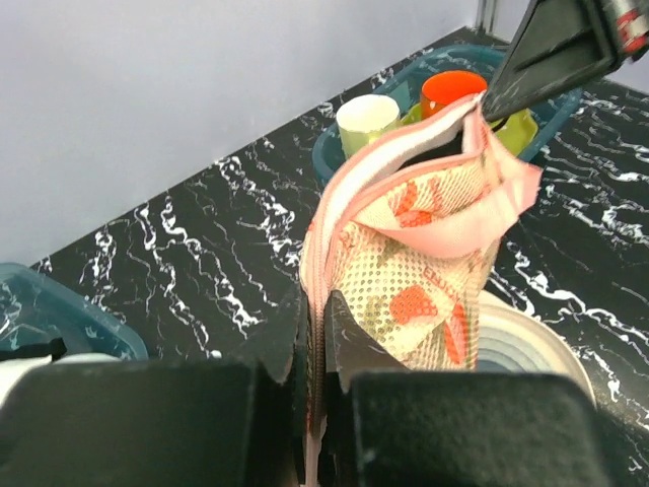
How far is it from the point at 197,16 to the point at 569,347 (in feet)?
2.022

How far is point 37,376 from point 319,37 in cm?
74.0

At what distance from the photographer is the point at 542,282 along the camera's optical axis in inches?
18.20

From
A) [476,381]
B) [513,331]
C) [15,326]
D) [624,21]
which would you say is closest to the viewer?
[476,381]

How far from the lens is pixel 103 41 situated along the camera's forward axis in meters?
0.502

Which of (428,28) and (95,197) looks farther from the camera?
(428,28)

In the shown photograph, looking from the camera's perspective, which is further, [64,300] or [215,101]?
[215,101]

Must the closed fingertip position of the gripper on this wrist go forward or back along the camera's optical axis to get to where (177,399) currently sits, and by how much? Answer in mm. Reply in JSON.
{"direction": "back", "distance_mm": 112}

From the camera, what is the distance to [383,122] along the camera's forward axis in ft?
1.656

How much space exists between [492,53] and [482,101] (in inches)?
16.46

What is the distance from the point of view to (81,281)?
0.589 m

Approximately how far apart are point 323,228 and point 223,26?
561mm

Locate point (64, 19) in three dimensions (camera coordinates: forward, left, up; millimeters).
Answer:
(467, 312, 271)

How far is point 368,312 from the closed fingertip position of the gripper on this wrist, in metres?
0.019

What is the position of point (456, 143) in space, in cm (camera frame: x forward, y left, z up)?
(24.6, -8.2, 6.5)

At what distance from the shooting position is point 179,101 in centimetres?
60.6

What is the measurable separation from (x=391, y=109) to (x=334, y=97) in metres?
0.275

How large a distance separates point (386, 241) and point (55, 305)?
547mm

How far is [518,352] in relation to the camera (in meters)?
0.410

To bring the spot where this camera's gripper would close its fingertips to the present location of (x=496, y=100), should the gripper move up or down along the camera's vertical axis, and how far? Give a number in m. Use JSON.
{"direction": "up", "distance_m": 0.121}

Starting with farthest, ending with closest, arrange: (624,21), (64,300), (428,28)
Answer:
(428,28) > (64,300) > (624,21)

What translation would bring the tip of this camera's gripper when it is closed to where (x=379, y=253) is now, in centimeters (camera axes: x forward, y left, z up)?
(0.9, -2.3, 1.7)

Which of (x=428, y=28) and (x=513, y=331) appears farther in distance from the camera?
(x=428, y=28)

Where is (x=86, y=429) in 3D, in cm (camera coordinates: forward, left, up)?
(3.1, 1.9, -1.5)

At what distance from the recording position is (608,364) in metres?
0.397

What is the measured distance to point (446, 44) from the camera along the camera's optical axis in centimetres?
81.2

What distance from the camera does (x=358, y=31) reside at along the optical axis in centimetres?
71.0
